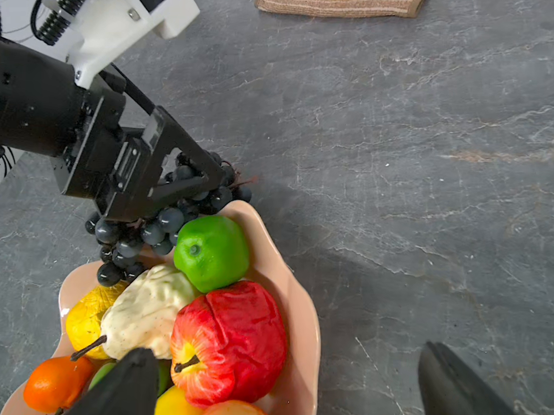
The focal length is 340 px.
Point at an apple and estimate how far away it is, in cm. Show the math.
Location: (229, 337)
Endpoints: (171, 350), (285, 336)
Span in pixels = sqrt((285 - 171)**2 + (350 - 336)**2) = 115 px
Physical span ~ 7.2 cm
Depth = focal length * physical span / span in pixels = 340 * 7.2 / 115 = 21.3 cm
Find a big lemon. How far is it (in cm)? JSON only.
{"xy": [175, 414], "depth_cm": 20.6}
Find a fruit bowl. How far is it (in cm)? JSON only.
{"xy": [288, 403], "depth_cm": 20.3}
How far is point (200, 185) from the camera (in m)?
0.25
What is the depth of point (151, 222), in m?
0.25
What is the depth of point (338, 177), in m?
0.32
